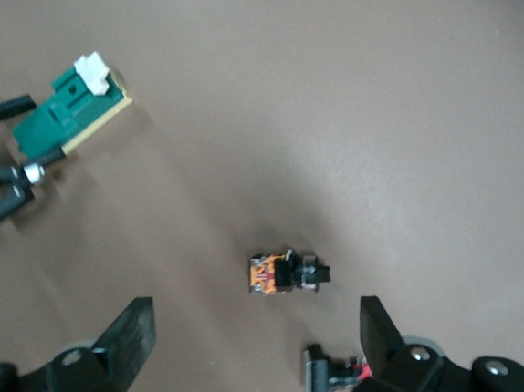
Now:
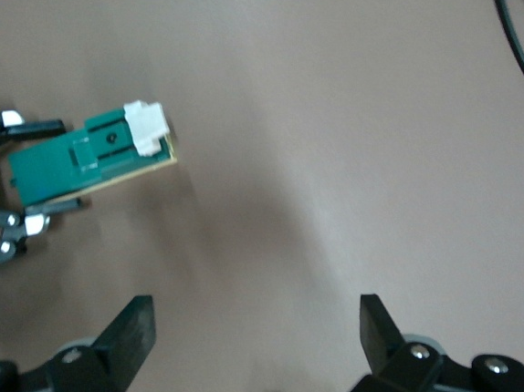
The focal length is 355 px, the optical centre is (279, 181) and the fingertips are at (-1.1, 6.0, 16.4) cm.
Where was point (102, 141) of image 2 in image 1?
[67, 94]
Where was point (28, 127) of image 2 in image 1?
[4, 105]
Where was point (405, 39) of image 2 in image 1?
out of view
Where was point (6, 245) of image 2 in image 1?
[17, 191]
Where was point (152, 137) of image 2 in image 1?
[99, 78]
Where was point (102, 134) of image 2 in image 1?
[65, 89]
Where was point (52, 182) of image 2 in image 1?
[46, 140]
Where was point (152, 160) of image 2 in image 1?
[110, 101]
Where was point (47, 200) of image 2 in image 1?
[45, 155]
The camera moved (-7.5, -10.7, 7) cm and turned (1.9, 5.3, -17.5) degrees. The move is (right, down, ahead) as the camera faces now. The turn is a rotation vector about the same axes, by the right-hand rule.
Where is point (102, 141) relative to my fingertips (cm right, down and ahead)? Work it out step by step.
Match in image 1: (67, 94)
Lens distortion: small
Without the rotation = (67, 94) rotated by (-1.9, -5.3, 17.5) degrees = (60, 34)
Disparity in y = 34 - 141 = -107 px
Pixels from centre = 34 - 181 = -147 px
Depth = (focal length * move down - pixels from centre * move ahead) / disparity = (355 * (-10.7) - (-147) * 7) / (-107) = (-3798.5 - (-1029)) / (-107) = -2769.5 / (-107) = 25.9 cm
Right of the camera = (x - centre x) * depth / focal length = (102 - 279) * 25.9 / 355 = -12.9 cm
Down from the camera = (y - centre y) * depth / focal length = (141 - 181) * 25.9 / 355 = -2.9 cm
From the fingertips = (right, down, depth) - fingertips = (-12.9, -2.9, 25.9) - (-1.1, 6.0, 16.4) = (-11.8, -8.9, 9.5) cm
Would the fingertips close on that exact spot? no
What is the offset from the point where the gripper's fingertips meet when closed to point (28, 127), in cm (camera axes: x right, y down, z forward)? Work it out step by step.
Match in image 1: (4, 105)
Lens distortion: small
Without the rotation = (4, 105) rotated by (-1.9, -5.3, 17.5) degrees = (-11, 22)
Disparity in y = 22 - 127 = -105 px
Pixels from centre = 22 - 181 = -159 px
Depth = (focal length * move down - pixels from centre * move ahead) / disparity = (355 * (-10.7) - (-159) * 7) / (-105) = (-3798.5 - (-1113)) / (-105) = -2685.5 / (-105) = 25.6 cm
Right of the camera ~ -18.3 cm
Down from the camera ~ -4.0 cm
From the fingertips = (right, down, depth) - fingertips = (-18.3, -4.0, 25.6) - (-1.1, 6.0, 16.4) = (-17.2, -10.0, 9.2) cm
Would the fingertips close on that exact spot? no
